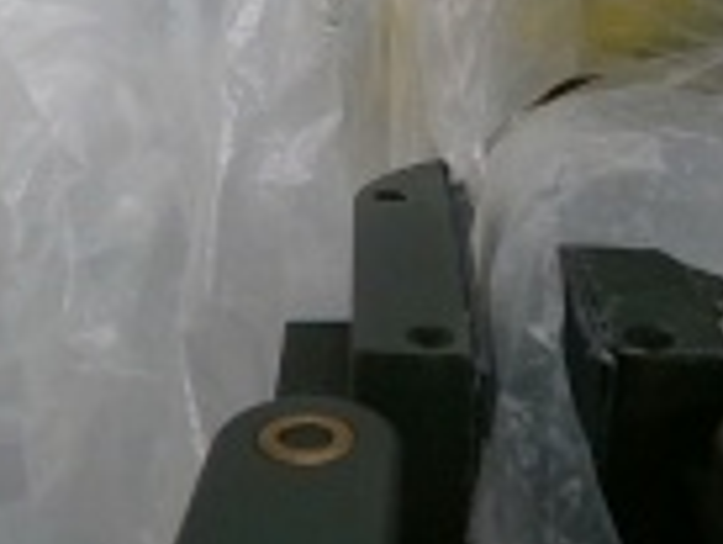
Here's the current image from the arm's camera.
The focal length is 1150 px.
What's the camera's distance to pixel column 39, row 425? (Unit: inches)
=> It's 4.5 inches away.
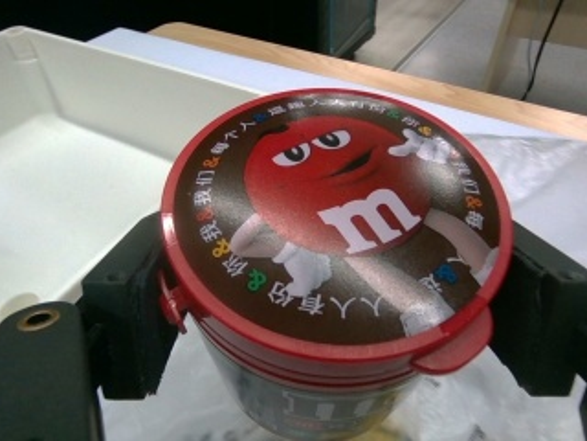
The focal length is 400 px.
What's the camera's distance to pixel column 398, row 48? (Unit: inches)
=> It's 78.8 inches away.
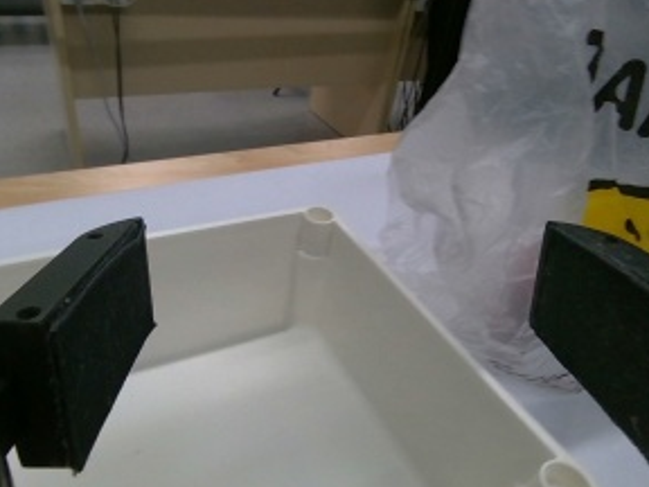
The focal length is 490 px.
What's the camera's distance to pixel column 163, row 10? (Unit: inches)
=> It's 52.8 inches away.
